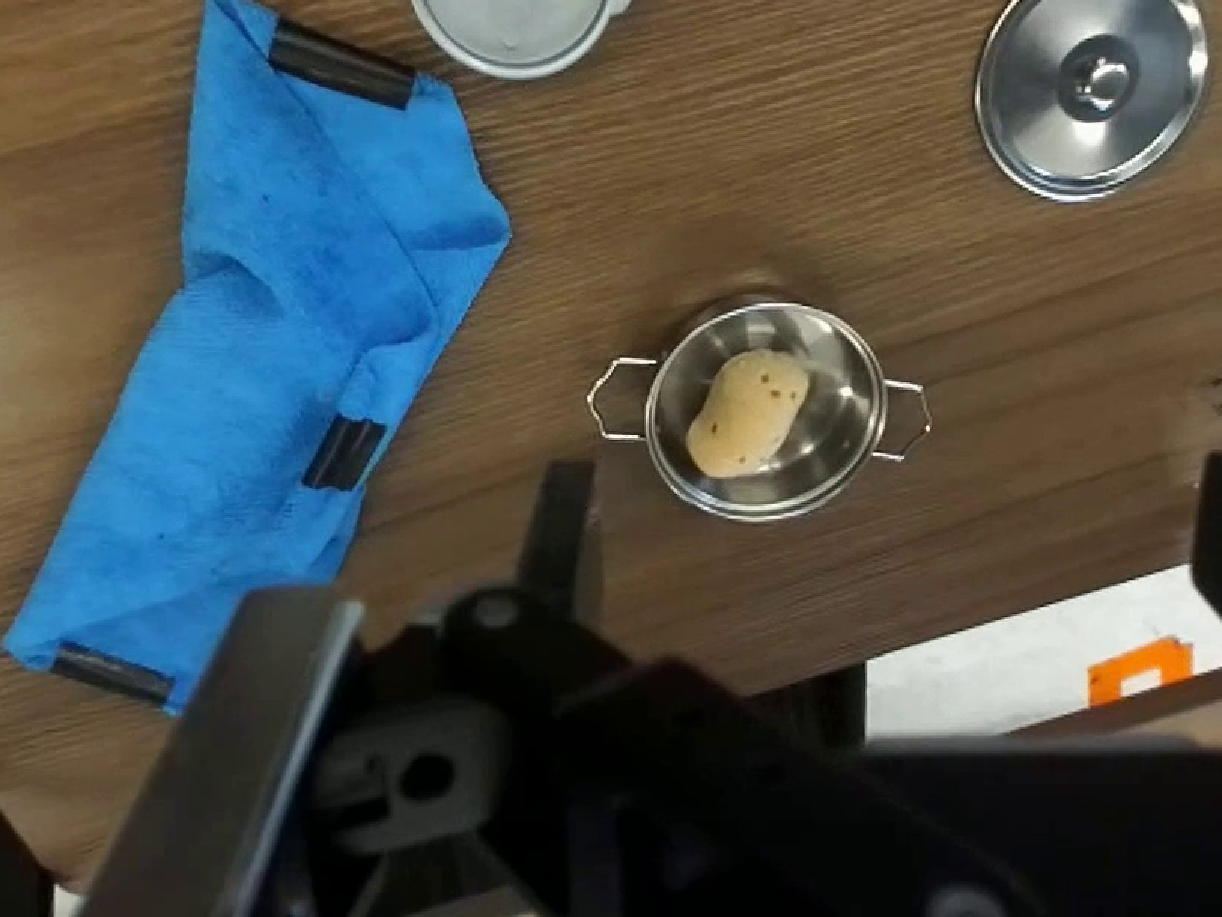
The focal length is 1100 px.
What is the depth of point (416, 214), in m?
0.425
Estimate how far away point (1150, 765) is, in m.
0.090
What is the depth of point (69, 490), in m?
0.462
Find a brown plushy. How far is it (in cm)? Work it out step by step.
Pixel: (748, 411)
Edge pixels: (714, 478), (779, 352)
Apparent span = sqrt((779 - 714)^2 + (478 - 352)^2) = 142 px
Actual span ≈ 6.3 cm
Distance from the camera = focal length * actual span / apparent span = 1100 * 6.3 / 142 = 48.8 cm
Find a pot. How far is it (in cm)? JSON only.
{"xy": [837, 426], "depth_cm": 48.7}
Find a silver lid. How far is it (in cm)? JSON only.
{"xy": [1093, 76], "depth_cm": 44.3}
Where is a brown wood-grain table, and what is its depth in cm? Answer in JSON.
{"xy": [1034, 315], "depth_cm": 48.7}
